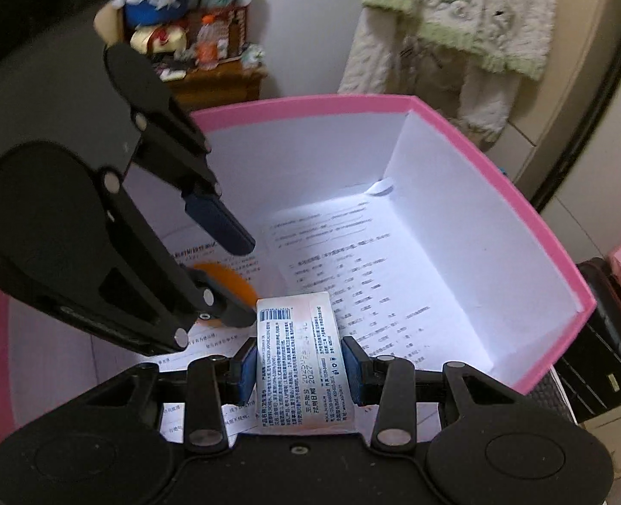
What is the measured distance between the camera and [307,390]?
117 millimetres

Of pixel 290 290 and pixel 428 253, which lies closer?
pixel 290 290

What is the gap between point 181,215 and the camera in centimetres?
22.6

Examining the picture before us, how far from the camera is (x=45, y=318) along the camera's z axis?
12.4cm

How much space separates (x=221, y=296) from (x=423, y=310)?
0.17m

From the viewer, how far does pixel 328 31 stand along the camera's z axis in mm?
1115

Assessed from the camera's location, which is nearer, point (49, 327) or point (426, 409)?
point (49, 327)

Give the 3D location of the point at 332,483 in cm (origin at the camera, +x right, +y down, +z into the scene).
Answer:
(0.4, 3.9, 4.4)

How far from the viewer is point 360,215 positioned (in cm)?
29.1

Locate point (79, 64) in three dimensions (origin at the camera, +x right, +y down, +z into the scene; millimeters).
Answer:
(-84, -72, 79)

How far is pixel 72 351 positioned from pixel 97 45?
16.5 centimetres

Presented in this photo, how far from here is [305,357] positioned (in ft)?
0.43

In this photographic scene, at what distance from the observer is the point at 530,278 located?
0.17 metres

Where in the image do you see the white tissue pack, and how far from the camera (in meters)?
(303, 362), 0.128 meters

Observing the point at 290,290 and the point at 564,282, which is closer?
the point at 564,282

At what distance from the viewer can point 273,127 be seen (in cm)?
20.3

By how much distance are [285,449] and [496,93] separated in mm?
1112

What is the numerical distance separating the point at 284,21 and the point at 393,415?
1382 mm
